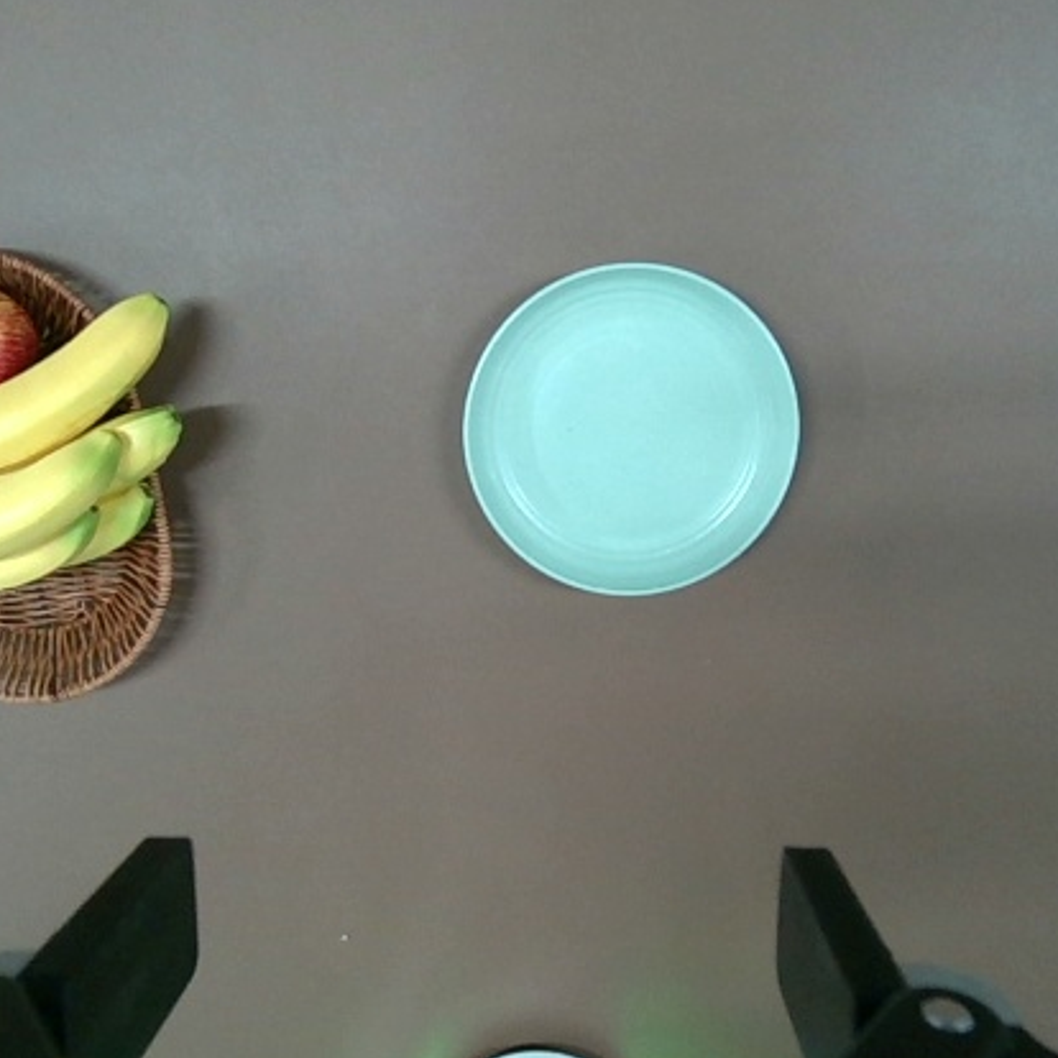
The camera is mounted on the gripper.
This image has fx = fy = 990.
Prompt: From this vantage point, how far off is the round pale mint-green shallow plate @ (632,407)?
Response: 60.6 cm

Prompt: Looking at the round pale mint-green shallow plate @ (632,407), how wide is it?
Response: 20.0 cm

